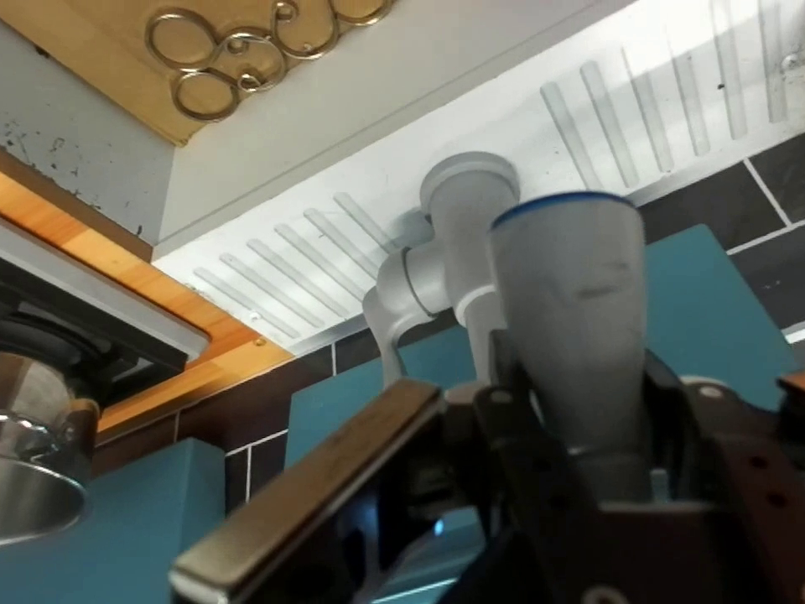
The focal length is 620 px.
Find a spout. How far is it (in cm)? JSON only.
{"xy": [572, 278], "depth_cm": 14.2}
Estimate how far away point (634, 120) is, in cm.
29.3
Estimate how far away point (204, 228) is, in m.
0.318
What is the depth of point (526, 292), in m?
0.147
